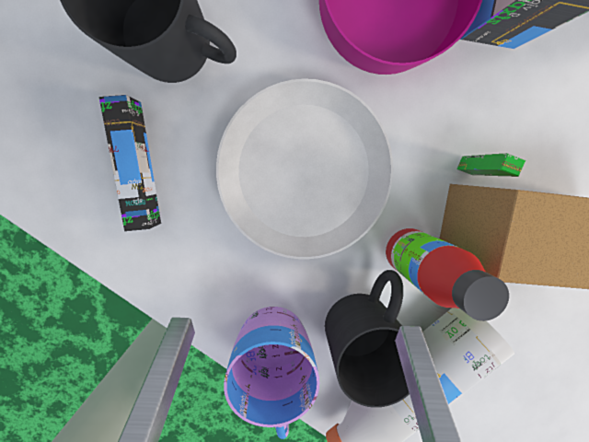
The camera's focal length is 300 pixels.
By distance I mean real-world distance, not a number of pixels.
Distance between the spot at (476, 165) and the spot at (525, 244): 8cm
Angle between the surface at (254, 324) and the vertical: 4°
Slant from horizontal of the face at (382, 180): 48°
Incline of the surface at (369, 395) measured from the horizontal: 89°
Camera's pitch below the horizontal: 80°
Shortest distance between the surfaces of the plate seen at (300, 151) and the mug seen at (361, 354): 4cm
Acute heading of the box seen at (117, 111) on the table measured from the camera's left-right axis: 85°
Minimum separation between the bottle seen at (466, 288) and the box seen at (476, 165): 7cm
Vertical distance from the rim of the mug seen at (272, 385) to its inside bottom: 7cm
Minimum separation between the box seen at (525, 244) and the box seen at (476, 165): 1cm
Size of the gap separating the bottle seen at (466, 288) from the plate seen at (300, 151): 3cm
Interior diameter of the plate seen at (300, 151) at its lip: 15cm
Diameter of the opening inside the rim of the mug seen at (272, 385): 7cm
